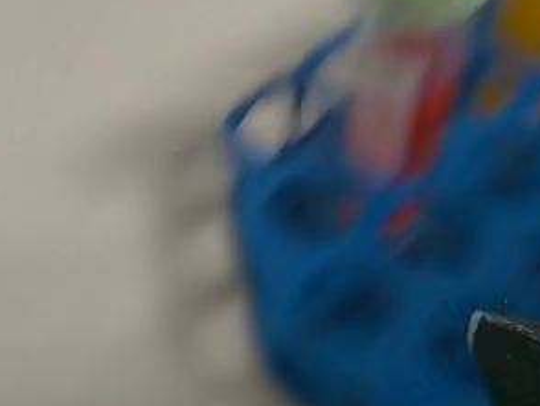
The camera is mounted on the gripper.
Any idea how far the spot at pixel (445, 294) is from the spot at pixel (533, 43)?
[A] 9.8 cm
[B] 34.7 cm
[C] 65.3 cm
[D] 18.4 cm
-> A
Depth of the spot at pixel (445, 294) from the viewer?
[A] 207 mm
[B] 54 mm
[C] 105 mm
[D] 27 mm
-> A
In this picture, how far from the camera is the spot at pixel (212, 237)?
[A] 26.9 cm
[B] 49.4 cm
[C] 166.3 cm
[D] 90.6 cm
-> A
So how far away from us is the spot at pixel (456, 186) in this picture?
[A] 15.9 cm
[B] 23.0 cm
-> B
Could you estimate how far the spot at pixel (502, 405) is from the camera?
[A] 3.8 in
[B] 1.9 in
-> A
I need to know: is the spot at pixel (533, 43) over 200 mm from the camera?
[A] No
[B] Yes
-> B
